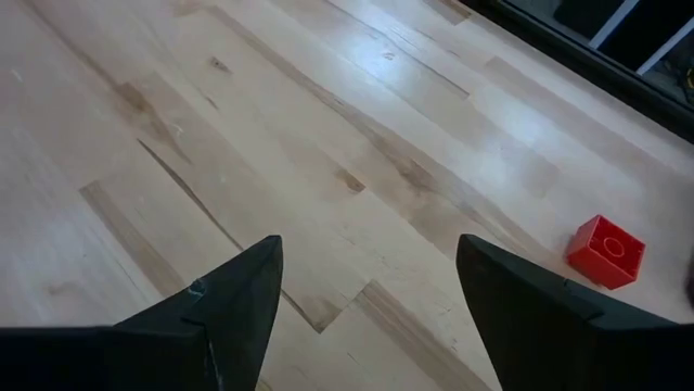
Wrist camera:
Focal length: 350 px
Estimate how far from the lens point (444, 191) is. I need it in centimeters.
I'd estimate 24.5 centimeters.

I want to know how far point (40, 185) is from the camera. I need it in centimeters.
That's 19.9 centimeters.

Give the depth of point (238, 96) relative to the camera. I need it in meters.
Around 0.262 meters.

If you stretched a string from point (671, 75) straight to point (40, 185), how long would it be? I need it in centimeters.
approx 297.5 centimeters

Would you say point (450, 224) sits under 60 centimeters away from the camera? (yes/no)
yes

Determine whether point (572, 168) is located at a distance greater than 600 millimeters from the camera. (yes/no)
no

